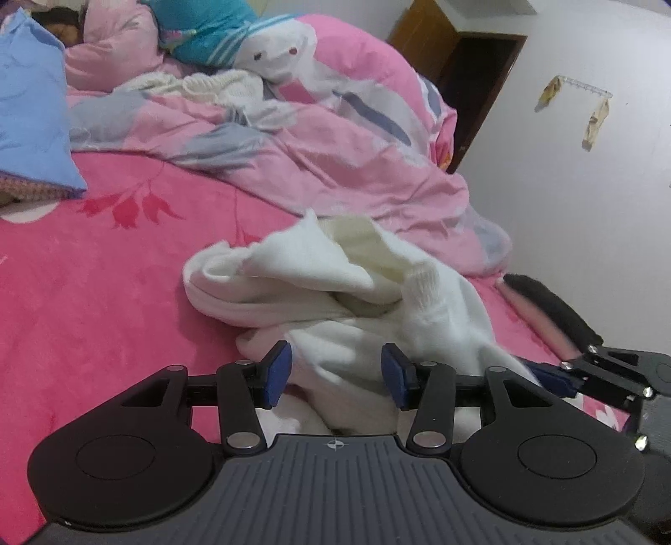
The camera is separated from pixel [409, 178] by 63.9 cm.
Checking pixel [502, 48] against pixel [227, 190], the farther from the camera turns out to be pixel [502, 48].
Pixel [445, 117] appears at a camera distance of 87.5 cm.
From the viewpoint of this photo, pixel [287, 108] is 57.7 cm away.
